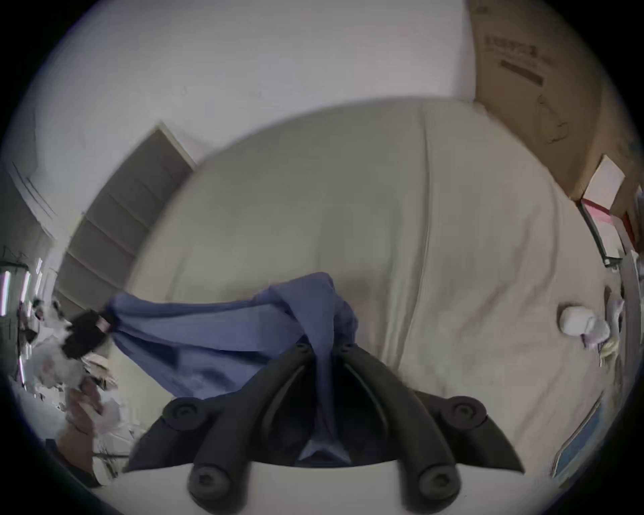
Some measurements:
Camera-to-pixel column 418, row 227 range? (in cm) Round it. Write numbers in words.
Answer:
twenty-four centimetres
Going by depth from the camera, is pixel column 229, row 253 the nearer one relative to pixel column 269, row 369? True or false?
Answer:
false
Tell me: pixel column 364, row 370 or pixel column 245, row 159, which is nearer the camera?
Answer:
pixel column 364, row 370
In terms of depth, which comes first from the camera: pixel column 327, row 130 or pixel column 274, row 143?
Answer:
pixel column 327, row 130
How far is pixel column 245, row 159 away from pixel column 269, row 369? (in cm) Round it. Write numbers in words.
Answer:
sixty-nine centimetres
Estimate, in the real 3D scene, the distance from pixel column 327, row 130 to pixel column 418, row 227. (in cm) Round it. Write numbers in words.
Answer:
forty-four centimetres
